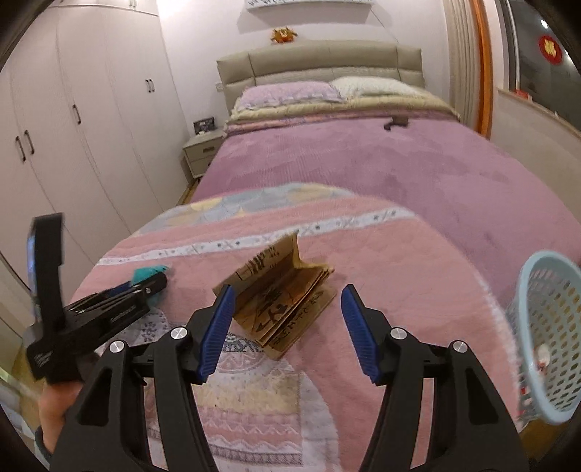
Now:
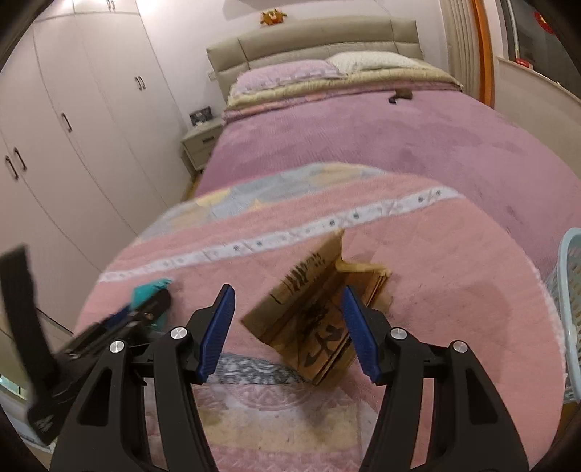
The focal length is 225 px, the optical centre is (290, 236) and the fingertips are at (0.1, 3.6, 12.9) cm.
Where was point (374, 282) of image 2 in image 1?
[317, 275]
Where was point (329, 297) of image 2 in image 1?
[283, 285]
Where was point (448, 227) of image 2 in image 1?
[397, 241]
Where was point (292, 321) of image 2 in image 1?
[254, 301]
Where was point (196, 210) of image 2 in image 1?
[191, 213]
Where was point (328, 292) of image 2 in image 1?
[284, 282]
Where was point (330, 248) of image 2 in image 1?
[284, 244]
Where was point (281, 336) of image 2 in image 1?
[243, 311]
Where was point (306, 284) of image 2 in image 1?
[263, 269]
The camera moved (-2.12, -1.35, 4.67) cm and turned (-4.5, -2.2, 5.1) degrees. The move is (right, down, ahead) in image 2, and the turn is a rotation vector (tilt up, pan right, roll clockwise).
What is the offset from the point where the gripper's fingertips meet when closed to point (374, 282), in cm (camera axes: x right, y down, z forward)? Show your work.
In image 1: (317, 275)
Lens distortion: too large to triangulate
Estimated depth ~ 12.9 cm
Right of the camera ~ 5.1 cm
Down from the camera ~ 2.8 cm
From the fingertips = (right, down, depth) - fingertips = (5.1, 2.8, 12.9) - (0.1, 3.6, 12.9) = (5.0, -0.8, 0.0) cm
Would the fingertips close on that exact spot? maybe
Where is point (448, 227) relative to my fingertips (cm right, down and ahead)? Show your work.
In image 1: (397, 241)
Lens distortion: too large to triangulate
Estimated depth ~ 16.1 cm
Right of the camera ~ 13.8 cm
Down from the camera ~ -0.8 cm
From the fingertips = (right, down, depth) - fingertips = (13.8, -0.8, 16.1) - (0.1, 3.6, 12.9) = (13.7, -4.4, 3.2) cm
Would the fingertips close on that exact spot? no
